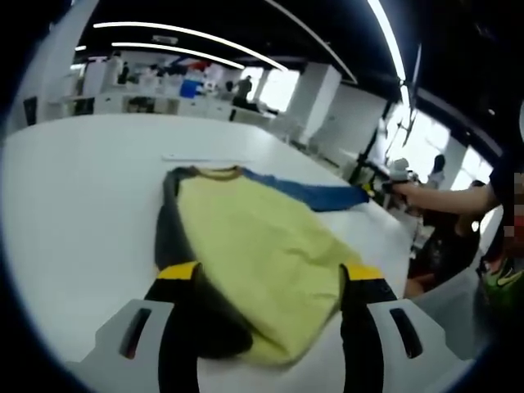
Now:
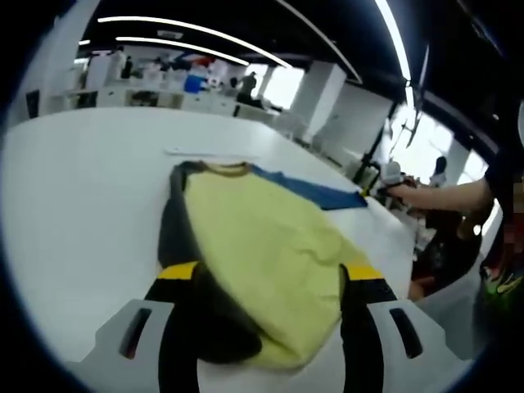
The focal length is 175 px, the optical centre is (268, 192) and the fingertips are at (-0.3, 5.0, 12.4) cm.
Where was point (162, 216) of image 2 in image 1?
[157, 220]
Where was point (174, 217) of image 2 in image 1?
[168, 221]
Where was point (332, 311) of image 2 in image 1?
[323, 309]
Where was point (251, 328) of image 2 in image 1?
[243, 325]
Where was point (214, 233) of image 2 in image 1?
[206, 236]
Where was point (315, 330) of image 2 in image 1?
[306, 327]
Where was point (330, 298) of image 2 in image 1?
[322, 296]
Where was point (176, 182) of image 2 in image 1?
[169, 188]
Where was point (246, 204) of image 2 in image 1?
[237, 207]
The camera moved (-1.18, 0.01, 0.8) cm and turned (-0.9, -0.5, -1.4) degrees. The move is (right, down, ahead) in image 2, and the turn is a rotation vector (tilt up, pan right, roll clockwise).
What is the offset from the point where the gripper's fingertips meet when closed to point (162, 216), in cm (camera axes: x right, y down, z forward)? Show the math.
Same point in image 1: (157, 220)
Lens distortion: too large to triangulate
Estimated depth ≈ 21.1 cm
Right of the camera ≈ -14.9 cm
Down from the camera ≈ 3.4 cm
Offset = (right, down, depth) − fingertips = (-14.9, 3.4, 21.1) − (-0.3, 5.0, 12.4) = (-14.6, -1.6, 8.7) cm
If I closed now, would that point be between the fingertips? no
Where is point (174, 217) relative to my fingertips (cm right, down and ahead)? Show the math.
Same point in image 1: (168, 221)
Lens distortion: too large to triangulate
Estimated depth ≈ 20.5 cm
Right of the camera ≈ -12.4 cm
Down from the camera ≈ 3.3 cm
Offset = (right, down, depth) − fingertips = (-12.4, 3.3, 20.5) − (-0.3, 5.0, 12.4) = (-12.1, -1.7, 8.1) cm
If I closed now, would that point be between the fingertips? no
